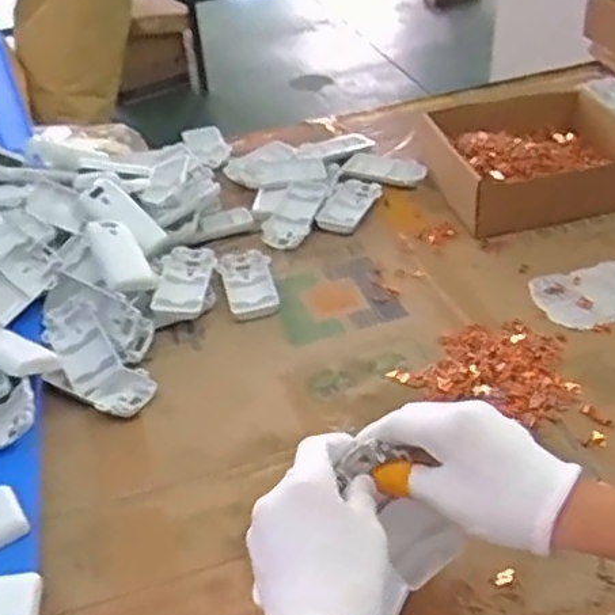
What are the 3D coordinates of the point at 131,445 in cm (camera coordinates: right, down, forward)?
(-13.7, 10.8, 61.6)

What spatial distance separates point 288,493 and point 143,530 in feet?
0.615

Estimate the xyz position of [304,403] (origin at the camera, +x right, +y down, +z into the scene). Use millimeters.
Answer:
(-2, 80, 649)

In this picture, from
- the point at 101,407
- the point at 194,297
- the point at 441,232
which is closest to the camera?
the point at 101,407

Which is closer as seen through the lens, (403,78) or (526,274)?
(526,274)

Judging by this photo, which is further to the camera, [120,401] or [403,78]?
[403,78]

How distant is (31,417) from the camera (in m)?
0.587

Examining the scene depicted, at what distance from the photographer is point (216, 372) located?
686mm

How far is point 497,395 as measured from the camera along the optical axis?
0.631m

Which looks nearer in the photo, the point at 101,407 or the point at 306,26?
the point at 101,407

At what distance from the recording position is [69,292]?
701mm

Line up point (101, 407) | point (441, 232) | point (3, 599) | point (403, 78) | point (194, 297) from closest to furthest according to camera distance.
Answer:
point (3, 599), point (101, 407), point (194, 297), point (441, 232), point (403, 78)

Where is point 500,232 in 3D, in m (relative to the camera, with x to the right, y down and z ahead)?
(0.203, -0.079, 0.809)

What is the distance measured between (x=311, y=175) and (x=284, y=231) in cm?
8.2

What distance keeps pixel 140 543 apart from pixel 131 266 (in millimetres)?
267

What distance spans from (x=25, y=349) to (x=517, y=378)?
1.315 feet

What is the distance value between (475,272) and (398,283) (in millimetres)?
78

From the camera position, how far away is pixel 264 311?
727mm

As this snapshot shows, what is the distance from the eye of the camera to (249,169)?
885 mm

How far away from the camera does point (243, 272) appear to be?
0.776 metres

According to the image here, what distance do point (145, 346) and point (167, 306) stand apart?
46mm

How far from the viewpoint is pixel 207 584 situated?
538 mm

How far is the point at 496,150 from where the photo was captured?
823mm
